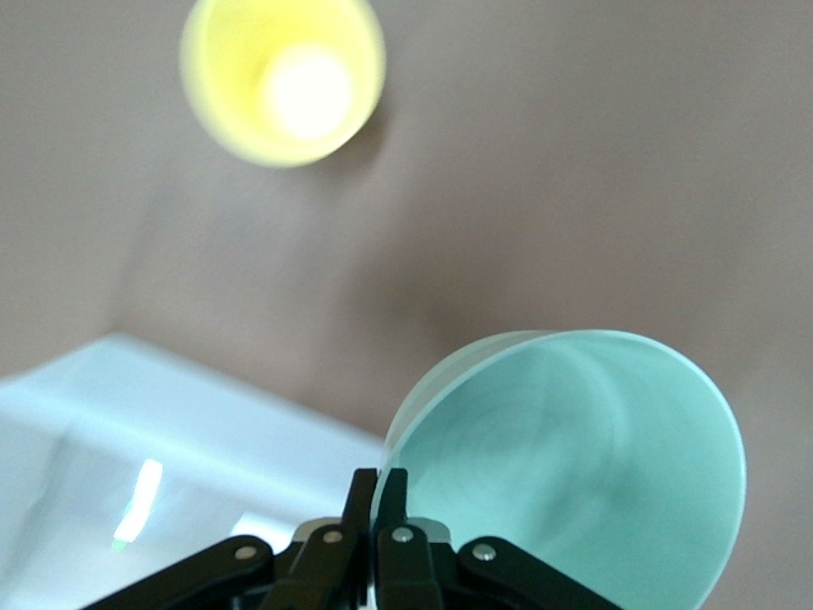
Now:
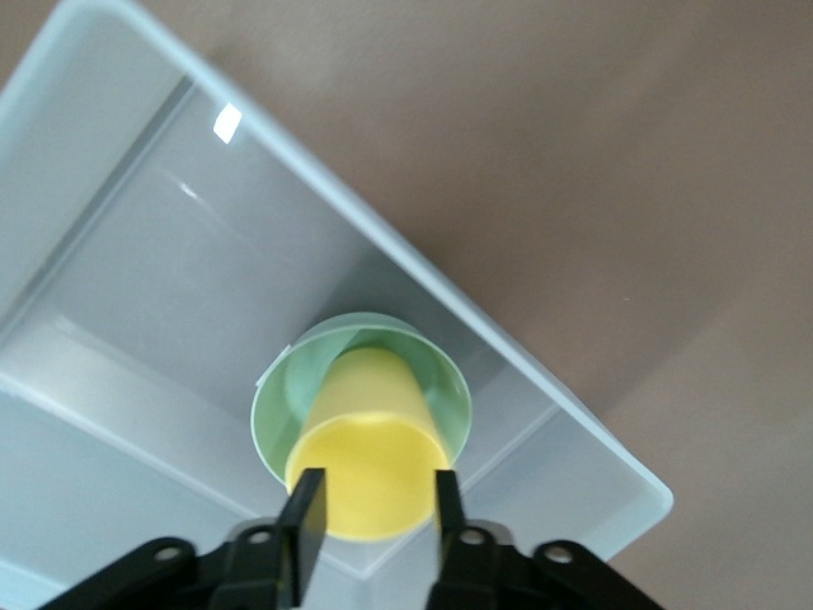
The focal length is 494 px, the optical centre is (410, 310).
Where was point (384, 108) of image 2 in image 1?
[254, 327]
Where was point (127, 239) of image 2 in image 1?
[92, 471]
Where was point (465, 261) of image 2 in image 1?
[362, 416]
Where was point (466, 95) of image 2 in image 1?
[316, 298]
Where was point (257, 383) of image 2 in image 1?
hidden
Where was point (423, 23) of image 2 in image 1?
[263, 260]
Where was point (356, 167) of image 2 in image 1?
[248, 373]
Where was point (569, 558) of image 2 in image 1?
on the gripper
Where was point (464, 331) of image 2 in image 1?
hidden
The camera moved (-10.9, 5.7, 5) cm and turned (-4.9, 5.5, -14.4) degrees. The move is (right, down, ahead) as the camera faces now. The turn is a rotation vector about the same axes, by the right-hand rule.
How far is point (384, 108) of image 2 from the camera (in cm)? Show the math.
In image 1: (254, 327)
Lens distortion: small
Without the rotation = (254, 327) rotated by (4.9, -5.5, 14.4) degrees = (206, 238)
Disparity in x = 206 - 384 = -178 px
Pixels from centre = 206 - 410 = -204 px
Depth = (focal length * move right - pixels from centre * move ahead) / disparity = (494 * (-10.9) - (-204) * 5) / (-178) = (-5384.6 - (-1020)) / (-178) = -4364.6 / (-178) = 24.5 cm
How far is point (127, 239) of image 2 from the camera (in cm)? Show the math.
In image 1: (92, 471)
Lens distortion: small
Without the rotation = (92, 471) rotated by (4.9, -5.5, 14.4) degrees = (0, 342)
Disparity in x = 0 - 127 = -127 px
Pixels from centre = 0 - 410 = -410 px
Depth = (focal length * move right - pixels from centre * move ahead) / disparity = (494 * (-10.9) - (-410) * 5) / (-127) = (-5384.6 - (-2050)) / (-127) = -3334.6 / (-127) = 26.3 cm
